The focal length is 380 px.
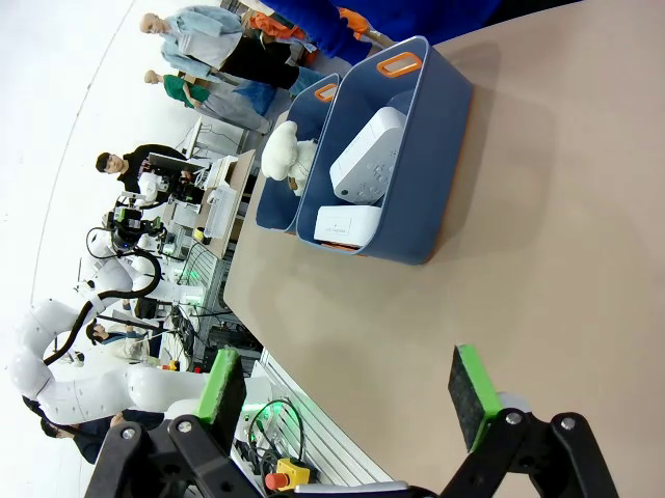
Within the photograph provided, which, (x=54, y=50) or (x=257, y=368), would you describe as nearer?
(x=257, y=368)

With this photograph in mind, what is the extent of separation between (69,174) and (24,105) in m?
1.217

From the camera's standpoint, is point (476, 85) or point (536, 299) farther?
point (476, 85)

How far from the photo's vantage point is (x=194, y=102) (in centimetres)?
326.4

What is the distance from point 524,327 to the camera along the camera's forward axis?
0.308 metres

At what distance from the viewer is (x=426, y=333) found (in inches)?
16.09

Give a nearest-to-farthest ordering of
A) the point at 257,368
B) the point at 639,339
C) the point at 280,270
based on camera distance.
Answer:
1. the point at 639,339
2. the point at 280,270
3. the point at 257,368

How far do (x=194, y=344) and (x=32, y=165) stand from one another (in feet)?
12.082

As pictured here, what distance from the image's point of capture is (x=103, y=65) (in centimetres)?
382.7

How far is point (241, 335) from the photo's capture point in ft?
8.248

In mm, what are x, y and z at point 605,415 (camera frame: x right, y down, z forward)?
(209, 122, 218)

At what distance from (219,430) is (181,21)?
270.0 centimetres

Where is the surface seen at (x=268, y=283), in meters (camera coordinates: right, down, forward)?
(-0.143, 0.060, 0.827)

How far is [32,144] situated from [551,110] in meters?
5.146

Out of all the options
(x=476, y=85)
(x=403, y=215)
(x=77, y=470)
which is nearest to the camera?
(x=403, y=215)

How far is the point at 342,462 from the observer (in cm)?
69.4

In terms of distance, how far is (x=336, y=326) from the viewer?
56.4 cm

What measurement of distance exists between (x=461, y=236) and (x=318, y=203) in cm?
22.7

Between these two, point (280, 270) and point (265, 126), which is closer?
point (280, 270)

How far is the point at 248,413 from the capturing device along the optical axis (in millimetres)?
934

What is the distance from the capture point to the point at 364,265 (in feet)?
1.775

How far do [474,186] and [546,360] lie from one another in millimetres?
208

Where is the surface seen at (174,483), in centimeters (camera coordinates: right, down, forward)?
(-4.8, 6.8, 9.2)
